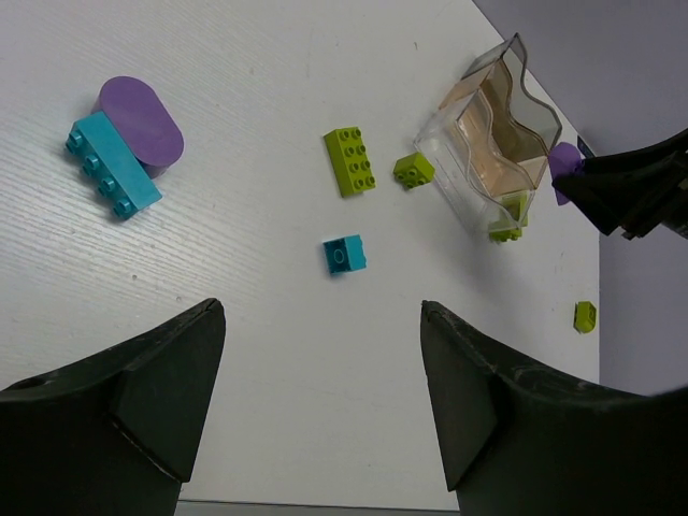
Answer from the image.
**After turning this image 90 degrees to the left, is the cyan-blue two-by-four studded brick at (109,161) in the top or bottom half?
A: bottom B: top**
A

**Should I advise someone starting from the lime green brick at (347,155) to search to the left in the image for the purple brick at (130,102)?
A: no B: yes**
B

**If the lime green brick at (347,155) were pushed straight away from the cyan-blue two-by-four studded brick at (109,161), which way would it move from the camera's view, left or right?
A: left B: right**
B

